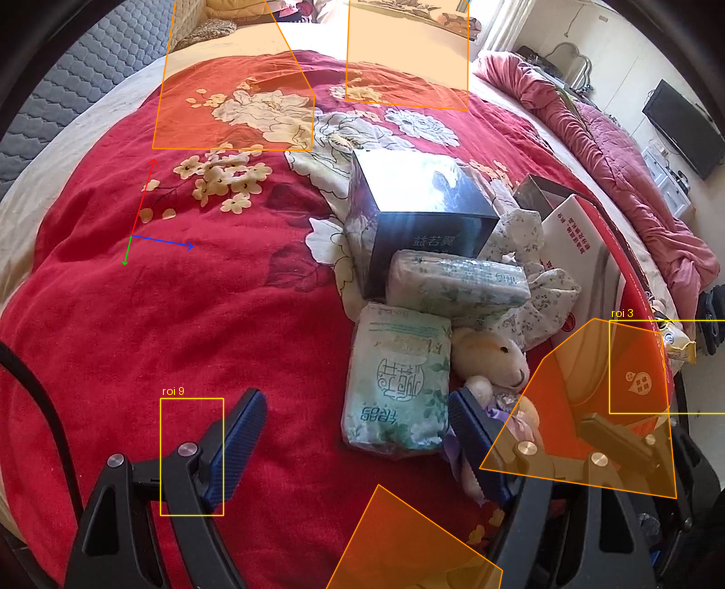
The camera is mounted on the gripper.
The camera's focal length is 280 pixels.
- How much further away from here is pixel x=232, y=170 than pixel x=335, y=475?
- around 0.072m
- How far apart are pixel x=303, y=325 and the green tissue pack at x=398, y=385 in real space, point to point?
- around 0.063m
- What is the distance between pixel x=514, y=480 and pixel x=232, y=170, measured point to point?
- around 0.266m
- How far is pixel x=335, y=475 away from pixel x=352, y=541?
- around 0.039m
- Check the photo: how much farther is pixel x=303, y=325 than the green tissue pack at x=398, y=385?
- around 0.025m
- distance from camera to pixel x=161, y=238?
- around 0.153m
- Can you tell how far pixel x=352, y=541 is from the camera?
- around 0.108m
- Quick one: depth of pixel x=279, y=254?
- around 0.171m
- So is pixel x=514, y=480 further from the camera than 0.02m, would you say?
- yes
